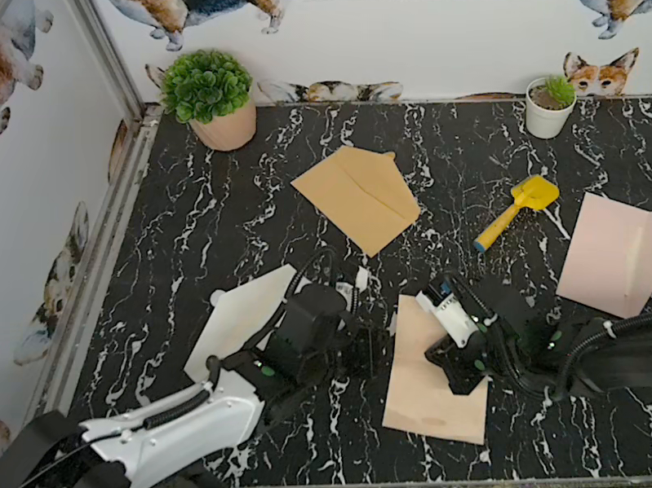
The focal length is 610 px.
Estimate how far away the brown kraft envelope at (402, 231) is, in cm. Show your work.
Edge pixels: (381, 254), (422, 208)
Physical size ≈ 10.7 cm
Size in pixels = √((422 - 381)² + (254 - 208)²) = 62 px
Depth = focal length × physical size / size in pixels = 610 × 10.7 / 62 = 105.3 cm
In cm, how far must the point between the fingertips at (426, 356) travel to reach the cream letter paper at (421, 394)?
5.3
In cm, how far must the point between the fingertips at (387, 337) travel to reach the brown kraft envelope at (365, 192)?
29.8
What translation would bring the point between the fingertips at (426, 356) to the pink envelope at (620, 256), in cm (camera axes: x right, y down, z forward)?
32.6, -12.6, 12.0
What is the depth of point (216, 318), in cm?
91.7
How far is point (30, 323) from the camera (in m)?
0.918
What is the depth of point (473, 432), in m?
0.842
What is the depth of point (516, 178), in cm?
112.1
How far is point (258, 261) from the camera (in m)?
1.014
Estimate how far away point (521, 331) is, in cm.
70.6
